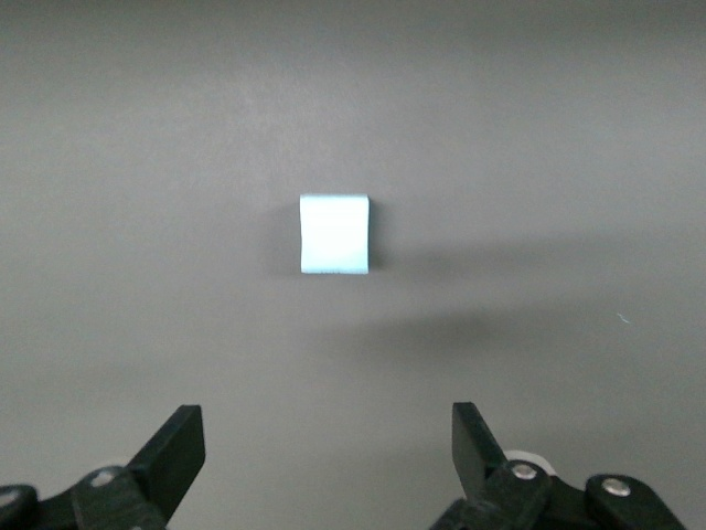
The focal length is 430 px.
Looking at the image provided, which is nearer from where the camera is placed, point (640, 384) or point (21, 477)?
point (640, 384)

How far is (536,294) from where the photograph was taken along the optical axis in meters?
0.42

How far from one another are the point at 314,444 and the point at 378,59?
0.39 m

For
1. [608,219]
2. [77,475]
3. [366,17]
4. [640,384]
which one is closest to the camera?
[366,17]

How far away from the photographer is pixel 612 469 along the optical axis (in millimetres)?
455

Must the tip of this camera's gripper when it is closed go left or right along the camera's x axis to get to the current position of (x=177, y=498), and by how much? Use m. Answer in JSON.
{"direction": "left", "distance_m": 0.044}

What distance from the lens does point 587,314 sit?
1.391 ft

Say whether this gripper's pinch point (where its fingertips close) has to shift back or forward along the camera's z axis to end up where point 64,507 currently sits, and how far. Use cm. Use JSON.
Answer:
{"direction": "back", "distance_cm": 6.2}

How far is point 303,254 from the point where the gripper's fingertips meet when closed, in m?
0.21

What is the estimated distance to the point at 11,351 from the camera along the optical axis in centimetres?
44.0

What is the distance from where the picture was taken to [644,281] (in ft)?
1.37

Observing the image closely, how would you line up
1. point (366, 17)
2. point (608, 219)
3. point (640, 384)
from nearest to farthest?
1. point (366, 17)
2. point (608, 219)
3. point (640, 384)

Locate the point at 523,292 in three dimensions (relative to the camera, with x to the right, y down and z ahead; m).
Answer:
(0.165, 0.022, 0.421)

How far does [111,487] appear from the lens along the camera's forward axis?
0.10 m

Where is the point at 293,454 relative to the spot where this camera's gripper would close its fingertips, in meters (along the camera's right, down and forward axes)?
(-0.057, 0.136, 0.293)

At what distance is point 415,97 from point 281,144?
130 millimetres

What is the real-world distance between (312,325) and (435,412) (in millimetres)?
158

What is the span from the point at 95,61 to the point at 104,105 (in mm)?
38

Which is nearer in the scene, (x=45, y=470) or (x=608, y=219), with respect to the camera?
(x=608, y=219)

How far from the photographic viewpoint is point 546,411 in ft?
1.46

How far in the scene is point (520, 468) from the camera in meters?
0.10

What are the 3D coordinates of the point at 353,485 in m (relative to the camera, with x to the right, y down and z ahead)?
(-0.003, 0.234, 0.463)

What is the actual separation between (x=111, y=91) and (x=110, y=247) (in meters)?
0.15

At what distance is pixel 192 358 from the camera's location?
43.9cm

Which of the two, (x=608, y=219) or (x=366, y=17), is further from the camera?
(x=608, y=219)

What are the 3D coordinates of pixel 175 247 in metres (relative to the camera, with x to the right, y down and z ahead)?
(-0.177, -0.021, 0.417)

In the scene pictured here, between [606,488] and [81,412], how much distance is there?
1.672 feet
